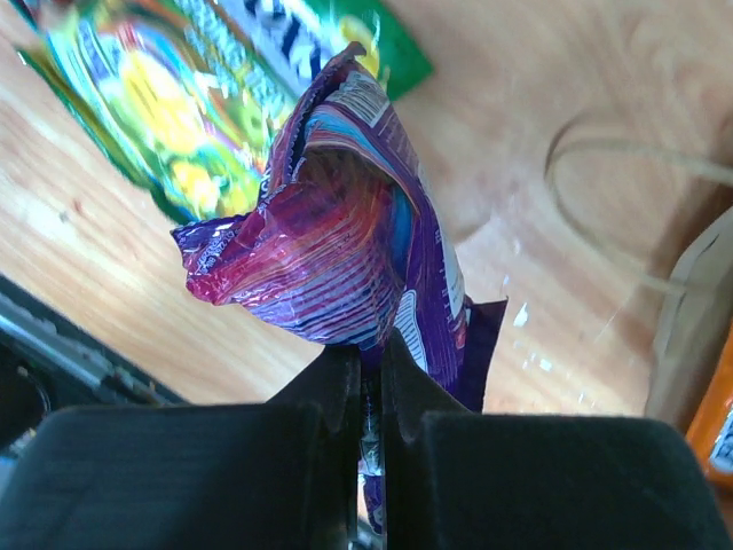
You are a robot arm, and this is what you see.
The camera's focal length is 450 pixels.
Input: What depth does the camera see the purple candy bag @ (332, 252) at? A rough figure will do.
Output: Close to 10 centimetres.
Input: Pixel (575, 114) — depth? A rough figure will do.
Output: Estimated at 24 centimetres.
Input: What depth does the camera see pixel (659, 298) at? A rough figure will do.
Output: Somewhere near 27 centimetres.
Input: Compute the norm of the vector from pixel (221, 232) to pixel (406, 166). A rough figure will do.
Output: Roughly 6 centimetres.
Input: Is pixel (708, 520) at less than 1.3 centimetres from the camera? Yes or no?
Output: No
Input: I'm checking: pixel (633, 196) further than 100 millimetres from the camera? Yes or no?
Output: Yes
